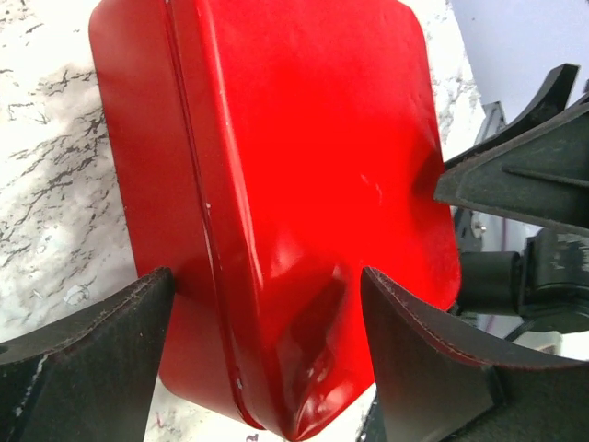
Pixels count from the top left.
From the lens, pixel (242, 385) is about thirteen centimetres away.
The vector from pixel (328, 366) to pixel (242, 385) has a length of three centimetres.
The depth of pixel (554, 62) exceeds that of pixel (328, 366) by thirty-eight centimetres.
